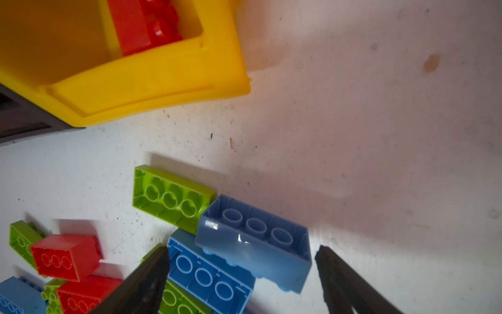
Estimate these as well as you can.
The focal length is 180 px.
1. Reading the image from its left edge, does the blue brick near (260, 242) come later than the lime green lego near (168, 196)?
Yes.
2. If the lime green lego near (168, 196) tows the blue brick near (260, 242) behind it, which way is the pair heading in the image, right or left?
Left.
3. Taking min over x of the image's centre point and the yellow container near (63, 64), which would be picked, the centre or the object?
The object.
